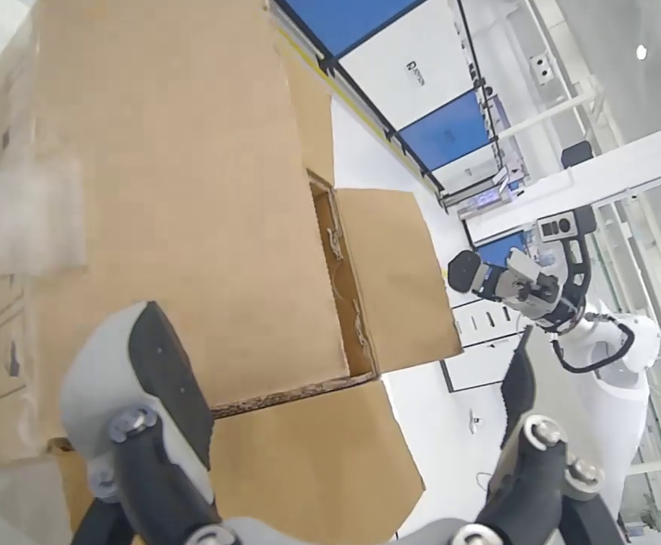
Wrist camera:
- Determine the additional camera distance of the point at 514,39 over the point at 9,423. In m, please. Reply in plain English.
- Subtracting the depth of the point at 9,423 from that of the point at 514,39 gives 5.23 m.
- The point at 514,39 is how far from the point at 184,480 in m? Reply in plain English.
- distance from the point at 184,480 to the point at 514,39 is roughly 6.88 m
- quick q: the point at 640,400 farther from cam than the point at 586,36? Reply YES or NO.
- NO
